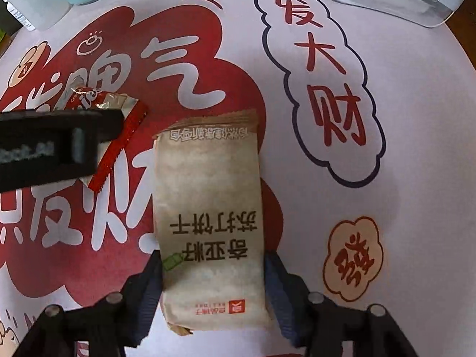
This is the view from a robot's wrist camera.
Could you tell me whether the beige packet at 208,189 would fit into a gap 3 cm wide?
no
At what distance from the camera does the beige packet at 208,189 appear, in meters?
~0.115 m
